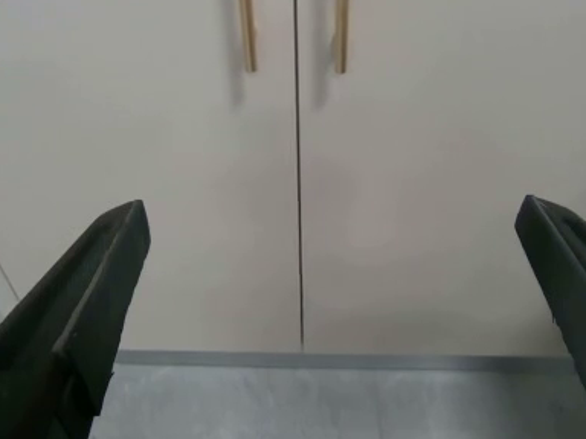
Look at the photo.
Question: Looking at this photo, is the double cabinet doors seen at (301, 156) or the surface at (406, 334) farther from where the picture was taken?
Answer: surface at (406, 334)

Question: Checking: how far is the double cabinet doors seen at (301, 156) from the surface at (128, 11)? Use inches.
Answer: 8.6

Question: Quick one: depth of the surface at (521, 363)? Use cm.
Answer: 83.8

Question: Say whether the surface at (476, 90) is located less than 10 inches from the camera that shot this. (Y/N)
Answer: N

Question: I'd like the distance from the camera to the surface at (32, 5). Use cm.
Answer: 46.3

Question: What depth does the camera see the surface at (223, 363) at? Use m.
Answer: 0.864

